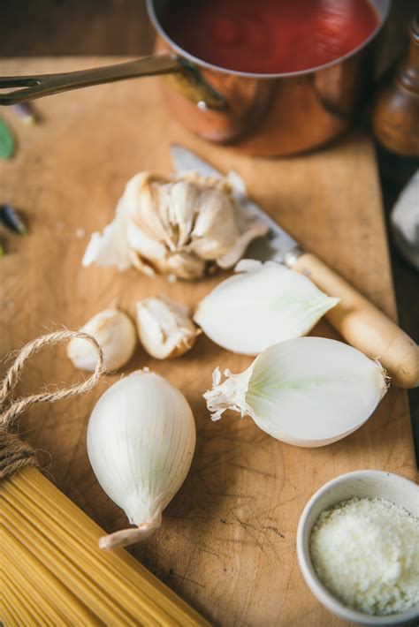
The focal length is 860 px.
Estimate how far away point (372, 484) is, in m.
0.381
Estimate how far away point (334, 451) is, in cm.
41.4
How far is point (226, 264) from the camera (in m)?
0.456
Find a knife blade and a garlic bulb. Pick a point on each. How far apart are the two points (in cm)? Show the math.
Knife blade: pixel (249, 207), depth ≈ 46.9 cm
Garlic bulb: pixel (174, 227), depth ≈ 43.7 cm
Gap across the image ≈ 4.2 cm
Depth gap = 46.9 − 43.7 = 3.2 cm
Distance = √(gap across the image² + depth gap²) = √(4.2² + 3.2²) = 5.3 cm
